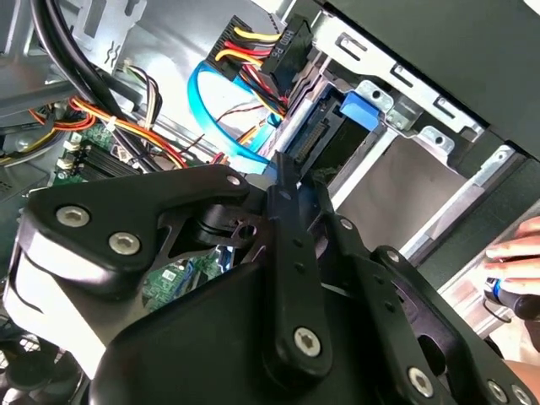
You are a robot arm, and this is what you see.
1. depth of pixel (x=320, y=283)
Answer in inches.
Approximately 3.2 in.
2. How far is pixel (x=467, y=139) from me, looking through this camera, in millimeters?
I'd say 140 mm.
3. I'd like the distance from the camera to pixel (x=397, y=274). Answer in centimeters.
Its depth is about 10.7 cm.
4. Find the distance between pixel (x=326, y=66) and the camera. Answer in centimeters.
15.2 cm from the camera.
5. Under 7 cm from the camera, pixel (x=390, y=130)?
No
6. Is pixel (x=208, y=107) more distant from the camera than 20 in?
No
